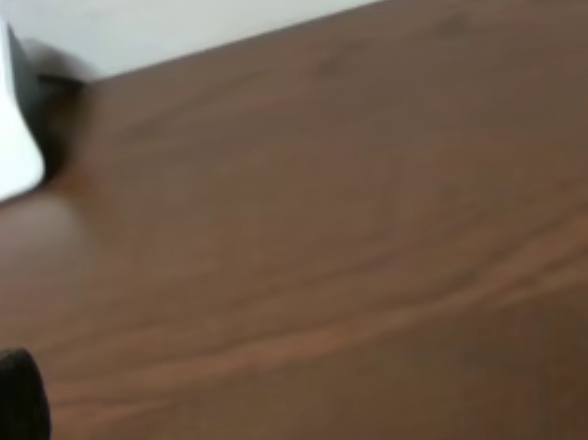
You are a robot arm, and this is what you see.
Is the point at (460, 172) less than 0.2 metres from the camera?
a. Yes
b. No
b.
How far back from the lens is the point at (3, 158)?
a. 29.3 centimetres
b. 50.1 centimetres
b.
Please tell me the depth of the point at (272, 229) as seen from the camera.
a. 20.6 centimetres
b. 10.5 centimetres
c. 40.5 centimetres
c.
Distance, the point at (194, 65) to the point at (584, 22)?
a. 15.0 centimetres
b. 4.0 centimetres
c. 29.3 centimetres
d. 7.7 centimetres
c.
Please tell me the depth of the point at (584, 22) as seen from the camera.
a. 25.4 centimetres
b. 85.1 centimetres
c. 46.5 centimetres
c.
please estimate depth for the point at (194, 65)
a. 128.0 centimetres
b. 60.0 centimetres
b.
